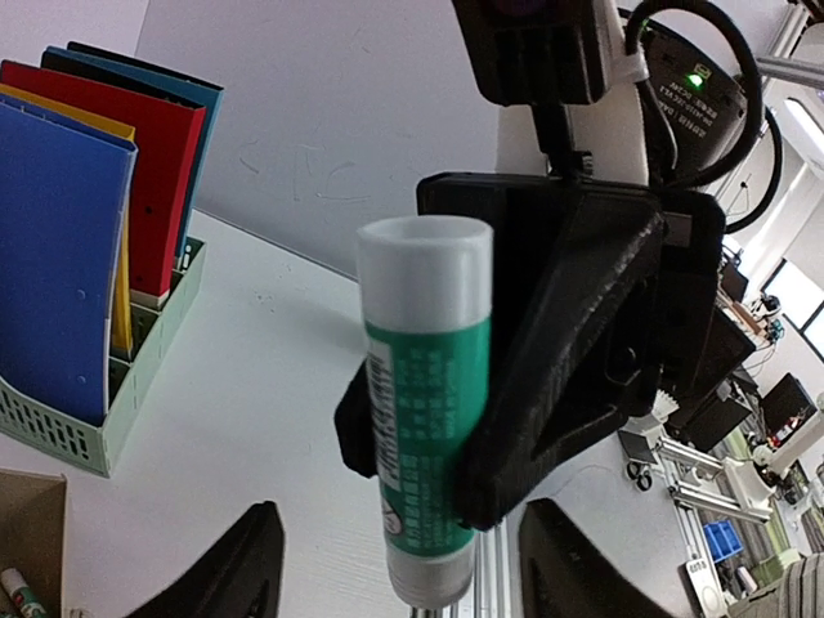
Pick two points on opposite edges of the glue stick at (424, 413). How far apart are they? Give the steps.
Real size ≈ 1.7 cm
Endpoints: (372, 413), (482, 413)
Apparent size = 482 - 372 = 110 px
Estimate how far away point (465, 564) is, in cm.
7.6
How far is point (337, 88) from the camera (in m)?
0.670
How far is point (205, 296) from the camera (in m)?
0.607
